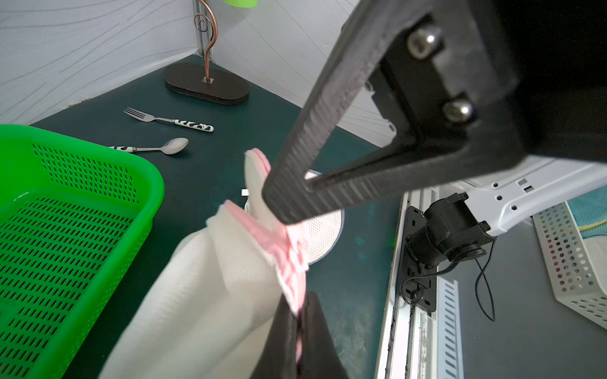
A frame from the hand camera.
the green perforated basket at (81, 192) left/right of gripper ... left
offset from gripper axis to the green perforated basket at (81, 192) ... 34 cm left, 8 cm down
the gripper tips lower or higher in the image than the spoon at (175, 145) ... lower
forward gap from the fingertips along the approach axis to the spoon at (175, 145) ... 35 cm
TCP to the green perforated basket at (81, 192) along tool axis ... 23 cm
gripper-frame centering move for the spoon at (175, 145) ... 25 cm left, 4 cm down
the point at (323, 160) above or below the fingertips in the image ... above
